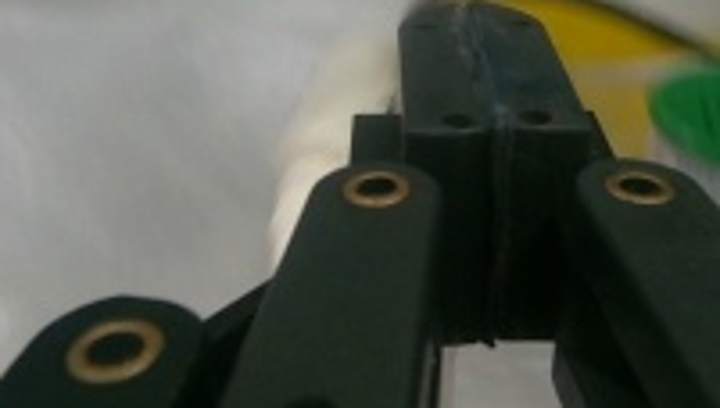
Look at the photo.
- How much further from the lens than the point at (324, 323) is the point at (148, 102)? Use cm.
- 18.1 centimetres
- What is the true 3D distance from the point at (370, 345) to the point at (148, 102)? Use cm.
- 20.0 centimetres
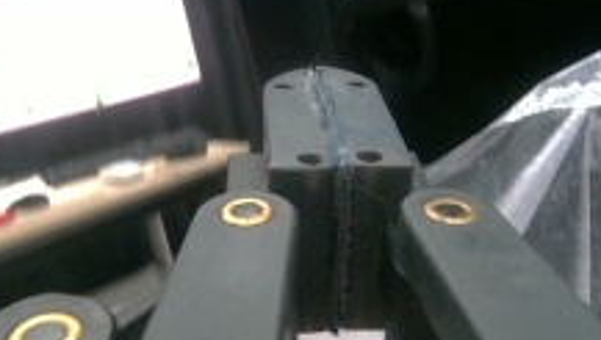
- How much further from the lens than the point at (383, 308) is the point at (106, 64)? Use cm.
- 145.1 centimetres
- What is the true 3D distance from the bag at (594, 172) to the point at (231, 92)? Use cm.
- 187.7 centimetres
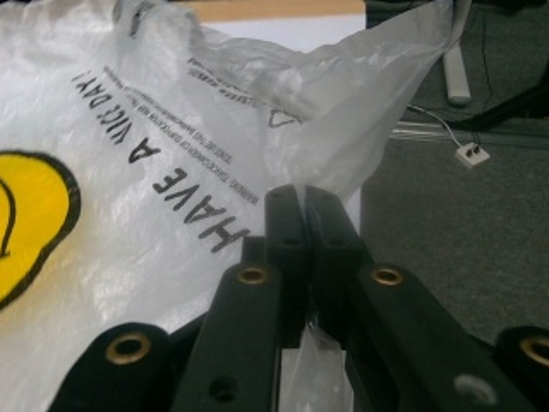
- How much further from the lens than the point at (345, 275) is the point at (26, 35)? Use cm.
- 18.5 centimetres
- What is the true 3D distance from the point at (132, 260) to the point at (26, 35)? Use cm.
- 21.7 centimetres
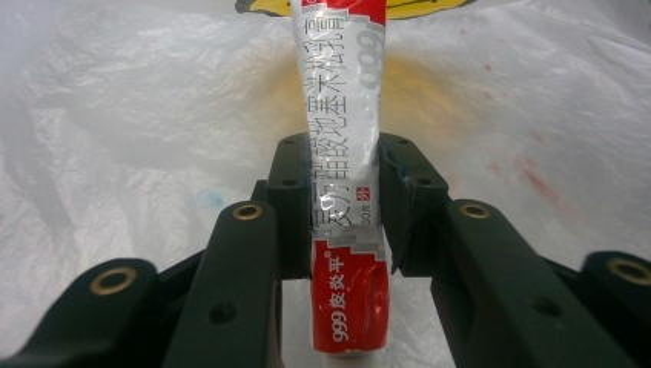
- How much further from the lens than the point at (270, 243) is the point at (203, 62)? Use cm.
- 11.7 centimetres
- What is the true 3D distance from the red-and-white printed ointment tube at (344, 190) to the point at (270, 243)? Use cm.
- 3.5 centimetres
